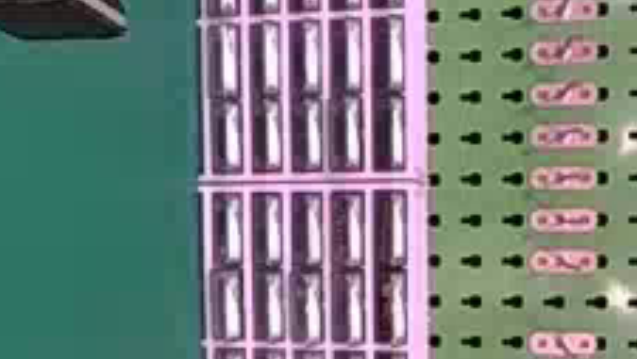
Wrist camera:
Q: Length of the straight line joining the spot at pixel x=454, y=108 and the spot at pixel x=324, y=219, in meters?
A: 0.239 m
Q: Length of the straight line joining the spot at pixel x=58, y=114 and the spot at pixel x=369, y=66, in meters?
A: 0.286 m
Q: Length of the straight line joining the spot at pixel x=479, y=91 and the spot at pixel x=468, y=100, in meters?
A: 0.035 m
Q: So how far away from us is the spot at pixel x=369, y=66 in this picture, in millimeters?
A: Maybe 614 mm.
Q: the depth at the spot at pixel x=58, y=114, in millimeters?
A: It's roughly 462 mm from the lens.
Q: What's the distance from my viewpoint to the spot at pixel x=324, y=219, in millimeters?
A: 619 mm from the camera.
